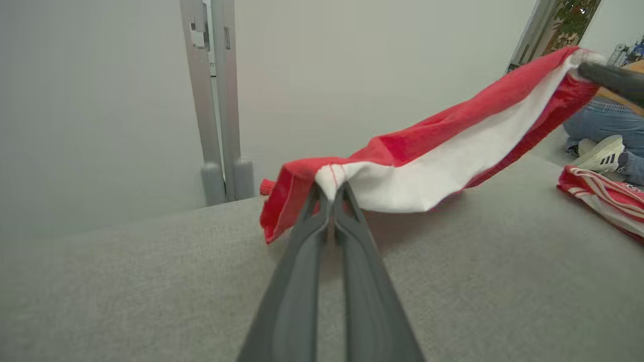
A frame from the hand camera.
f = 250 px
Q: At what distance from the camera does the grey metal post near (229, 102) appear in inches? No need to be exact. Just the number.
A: 18
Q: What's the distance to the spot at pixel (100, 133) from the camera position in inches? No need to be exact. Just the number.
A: 16
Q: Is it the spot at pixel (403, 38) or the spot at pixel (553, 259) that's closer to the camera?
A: spot at pixel (553, 259)
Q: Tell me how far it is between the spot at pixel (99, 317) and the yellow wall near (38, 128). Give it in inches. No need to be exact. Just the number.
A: Not in frame.
